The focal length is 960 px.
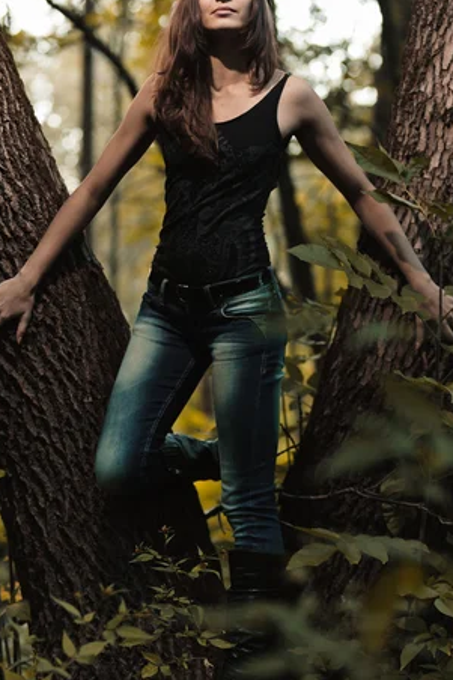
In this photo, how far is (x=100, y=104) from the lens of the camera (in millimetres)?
25459

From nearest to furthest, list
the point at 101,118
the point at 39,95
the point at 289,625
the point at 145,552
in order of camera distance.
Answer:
the point at 289,625 → the point at 145,552 → the point at 101,118 → the point at 39,95

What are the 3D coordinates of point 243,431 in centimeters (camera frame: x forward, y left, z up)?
(288, -5, -27)

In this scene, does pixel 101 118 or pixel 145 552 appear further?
pixel 101 118

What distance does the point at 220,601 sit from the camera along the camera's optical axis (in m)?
3.09

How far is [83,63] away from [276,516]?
10.8 metres

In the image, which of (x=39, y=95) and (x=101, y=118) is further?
(x=39, y=95)

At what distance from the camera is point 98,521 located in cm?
290

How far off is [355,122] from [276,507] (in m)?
4.58

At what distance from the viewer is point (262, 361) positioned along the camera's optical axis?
2.89 meters

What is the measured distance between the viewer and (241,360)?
9.42 ft

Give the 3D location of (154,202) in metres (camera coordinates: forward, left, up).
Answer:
(14.78, 1.11, 2.12)

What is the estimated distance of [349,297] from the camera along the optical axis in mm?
3167

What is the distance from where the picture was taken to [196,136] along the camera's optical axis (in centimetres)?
290

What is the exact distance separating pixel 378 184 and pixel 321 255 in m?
0.98

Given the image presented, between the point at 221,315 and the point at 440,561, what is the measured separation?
0.98 meters

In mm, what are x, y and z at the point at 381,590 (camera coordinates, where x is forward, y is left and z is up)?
(2020, -322, -519)

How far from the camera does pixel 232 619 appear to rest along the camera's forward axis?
2.79 metres

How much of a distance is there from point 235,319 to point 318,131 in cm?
66

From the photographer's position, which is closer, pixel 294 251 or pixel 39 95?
pixel 294 251

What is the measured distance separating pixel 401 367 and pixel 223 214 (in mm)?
725

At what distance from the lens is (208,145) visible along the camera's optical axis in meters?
2.90

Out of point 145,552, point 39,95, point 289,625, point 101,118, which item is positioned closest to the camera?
point 289,625
